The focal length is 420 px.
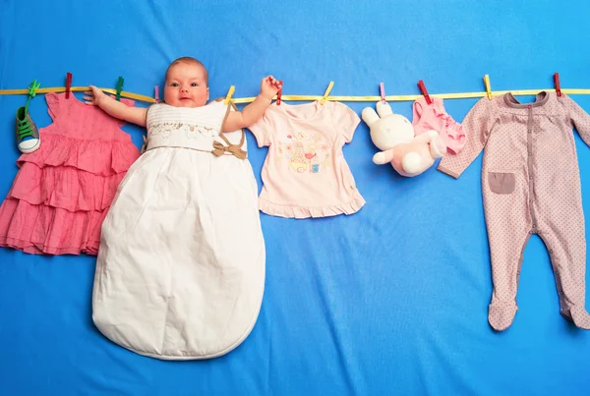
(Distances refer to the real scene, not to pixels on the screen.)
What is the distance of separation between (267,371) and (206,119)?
73 cm

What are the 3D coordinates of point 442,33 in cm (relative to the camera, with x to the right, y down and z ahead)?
(50, -55, 143)

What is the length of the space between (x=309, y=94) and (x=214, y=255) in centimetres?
61

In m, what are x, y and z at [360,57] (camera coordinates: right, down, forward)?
(0.22, -0.47, 1.40)

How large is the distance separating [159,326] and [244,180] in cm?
46

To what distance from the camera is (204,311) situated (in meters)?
1.10

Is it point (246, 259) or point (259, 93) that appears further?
point (259, 93)

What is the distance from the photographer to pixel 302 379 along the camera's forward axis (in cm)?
111

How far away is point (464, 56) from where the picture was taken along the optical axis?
142 cm

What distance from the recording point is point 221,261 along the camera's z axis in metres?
1.10

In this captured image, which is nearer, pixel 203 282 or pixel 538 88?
pixel 203 282

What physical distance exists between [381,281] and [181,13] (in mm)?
1080

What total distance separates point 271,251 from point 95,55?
86 centimetres

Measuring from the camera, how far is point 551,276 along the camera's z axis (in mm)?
1249

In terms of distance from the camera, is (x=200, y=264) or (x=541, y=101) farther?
(x=541, y=101)

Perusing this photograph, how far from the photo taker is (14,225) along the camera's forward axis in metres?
1.18

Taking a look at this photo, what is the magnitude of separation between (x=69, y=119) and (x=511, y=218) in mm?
1376

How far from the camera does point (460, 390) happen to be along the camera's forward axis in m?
1.12

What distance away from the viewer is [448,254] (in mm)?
1247

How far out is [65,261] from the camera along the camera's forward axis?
3.92 feet

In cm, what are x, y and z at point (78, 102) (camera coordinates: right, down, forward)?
(-67, -30, 132)
